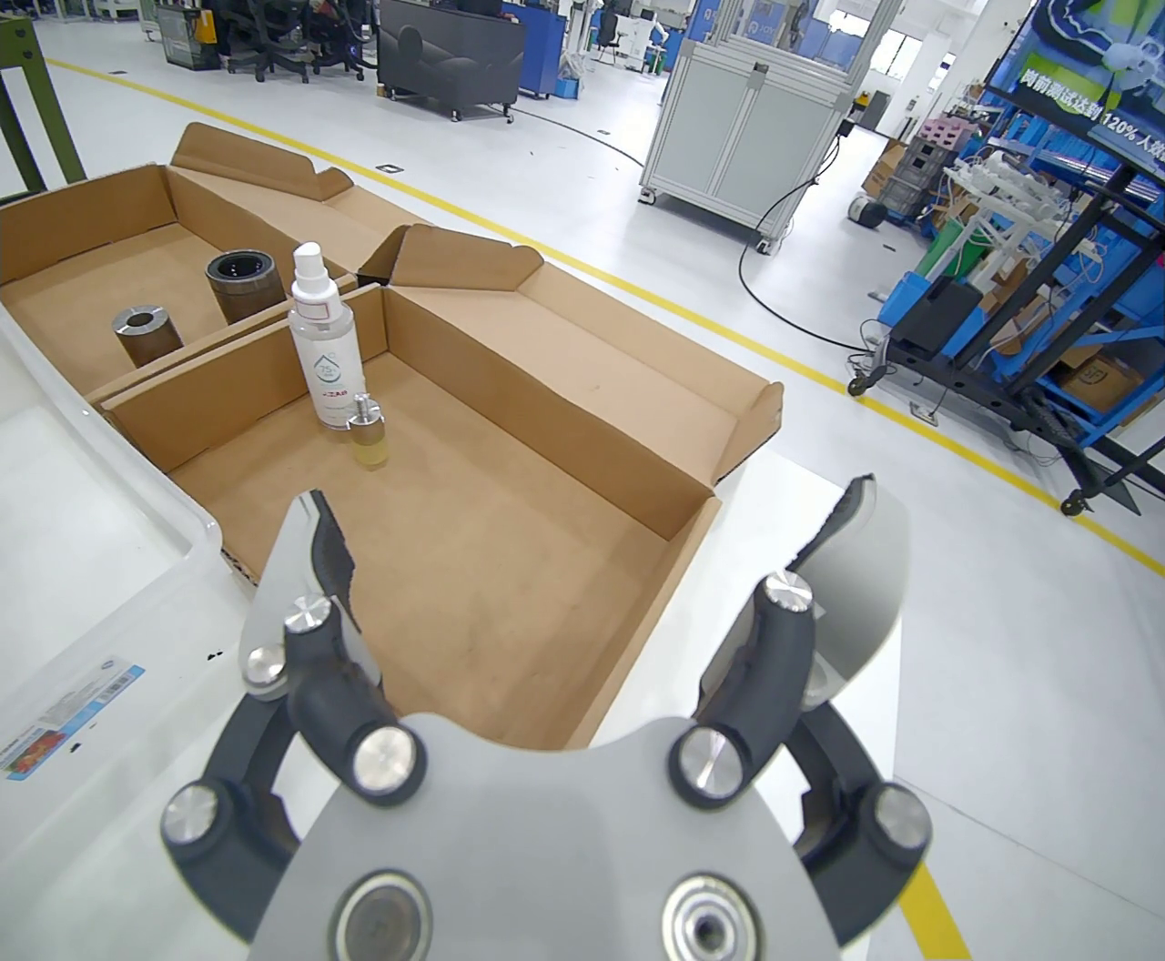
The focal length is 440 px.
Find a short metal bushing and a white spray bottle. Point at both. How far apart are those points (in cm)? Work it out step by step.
Short metal bushing: at (142, 333), depth ≈ 30.9 cm
White spray bottle: at (325, 353), depth ≈ 29.7 cm
Gap in the image plane ≈ 15.2 cm
Depth gap = 30.9 − 29.7 = 1.2 cm
Straight-line distance = √(gap in the image plane² + depth gap²) = √(15.2² + 1.2²) = 15.2 cm
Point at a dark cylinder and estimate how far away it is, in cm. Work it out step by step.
Pixel: (243, 286)
Edge pixels: (214, 295), (276, 267)
Span in the image = √((276 − 214)² + (295 − 267)²) = 68 px
Physical span ≈ 5.2 cm
Distance from the camera = focal length × physical span ÷ span in the image = 440 × 5.2 ÷ 68 = 33.6 cm
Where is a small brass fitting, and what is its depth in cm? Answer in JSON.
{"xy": [368, 440], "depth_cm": 31.3}
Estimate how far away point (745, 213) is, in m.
2.279
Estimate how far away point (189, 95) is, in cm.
253.8
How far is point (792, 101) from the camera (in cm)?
191.7
